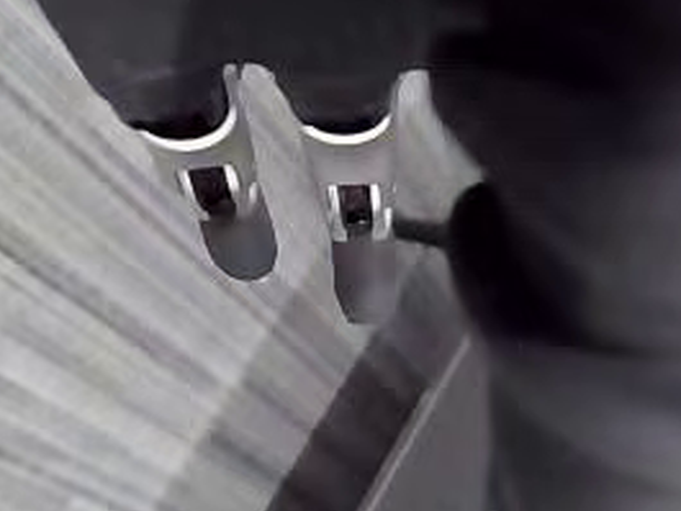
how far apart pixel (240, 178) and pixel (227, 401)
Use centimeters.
That's roughly 79.6 centimeters.

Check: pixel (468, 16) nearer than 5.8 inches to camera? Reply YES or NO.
YES

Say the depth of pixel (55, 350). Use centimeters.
It's about 77.2 centimeters away.

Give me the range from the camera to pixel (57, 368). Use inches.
That's 30.6 inches.

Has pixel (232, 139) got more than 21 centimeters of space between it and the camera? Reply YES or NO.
NO

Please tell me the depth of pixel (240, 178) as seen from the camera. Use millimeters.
Pixel (240, 178) sits about 154 millimeters away.

